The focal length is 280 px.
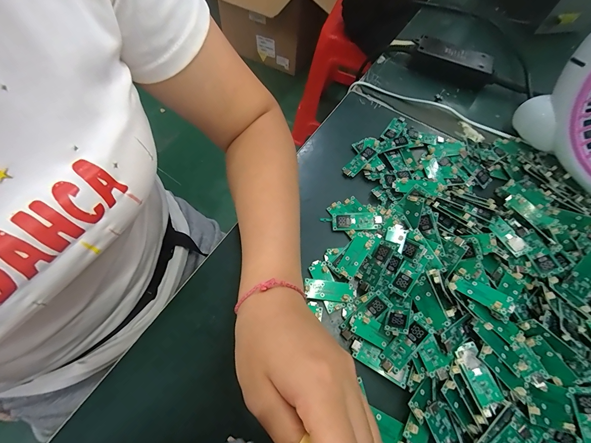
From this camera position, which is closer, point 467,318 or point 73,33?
point 73,33

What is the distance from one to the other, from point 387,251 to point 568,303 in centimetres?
17.2

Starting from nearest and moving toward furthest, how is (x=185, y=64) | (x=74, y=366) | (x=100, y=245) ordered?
(x=100, y=245) → (x=185, y=64) → (x=74, y=366)

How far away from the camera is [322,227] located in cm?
30.7

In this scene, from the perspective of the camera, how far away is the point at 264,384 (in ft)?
0.464

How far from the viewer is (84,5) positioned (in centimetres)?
14.9

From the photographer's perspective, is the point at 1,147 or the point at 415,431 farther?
the point at 415,431

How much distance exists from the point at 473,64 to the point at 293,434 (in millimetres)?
500

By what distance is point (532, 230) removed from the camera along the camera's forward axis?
11.16 inches

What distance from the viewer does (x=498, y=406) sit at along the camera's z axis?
214mm

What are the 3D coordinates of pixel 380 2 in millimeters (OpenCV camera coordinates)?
(224, -575, 735)

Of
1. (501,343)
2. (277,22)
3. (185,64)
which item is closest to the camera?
(185,64)

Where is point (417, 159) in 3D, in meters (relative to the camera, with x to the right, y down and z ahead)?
(0.153, -0.077, 0.352)

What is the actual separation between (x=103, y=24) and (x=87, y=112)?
51 mm

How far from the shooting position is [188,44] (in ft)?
0.671

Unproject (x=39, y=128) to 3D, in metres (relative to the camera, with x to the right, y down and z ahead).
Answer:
(-0.130, -0.047, 0.143)

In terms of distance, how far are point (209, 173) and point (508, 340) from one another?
1.085 metres

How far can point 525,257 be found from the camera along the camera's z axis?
0.286 meters

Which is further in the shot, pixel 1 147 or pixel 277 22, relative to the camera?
pixel 277 22

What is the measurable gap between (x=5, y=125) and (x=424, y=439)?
32.7 centimetres

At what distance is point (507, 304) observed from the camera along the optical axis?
0.789 ft

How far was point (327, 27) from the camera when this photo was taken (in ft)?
3.090

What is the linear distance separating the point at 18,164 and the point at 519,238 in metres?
0.403
